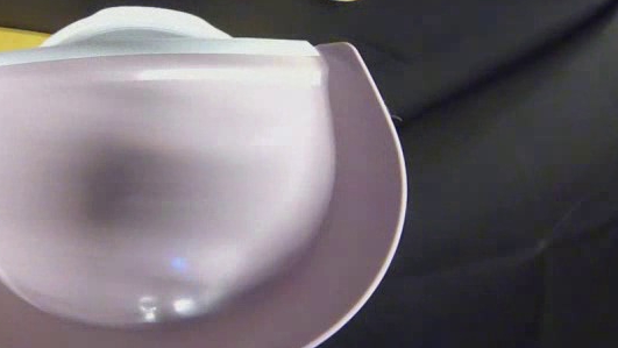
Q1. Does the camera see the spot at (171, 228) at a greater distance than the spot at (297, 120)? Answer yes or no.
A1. No

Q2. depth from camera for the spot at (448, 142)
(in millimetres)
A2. 549 mm

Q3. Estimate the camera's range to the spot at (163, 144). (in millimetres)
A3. 154 mm

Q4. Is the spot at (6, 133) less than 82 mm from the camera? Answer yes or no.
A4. No

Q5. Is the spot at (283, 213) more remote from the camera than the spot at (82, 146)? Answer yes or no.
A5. Yes

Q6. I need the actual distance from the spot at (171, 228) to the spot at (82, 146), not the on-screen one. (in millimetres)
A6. 58 mm

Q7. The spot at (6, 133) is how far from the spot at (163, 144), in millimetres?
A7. 75 mm

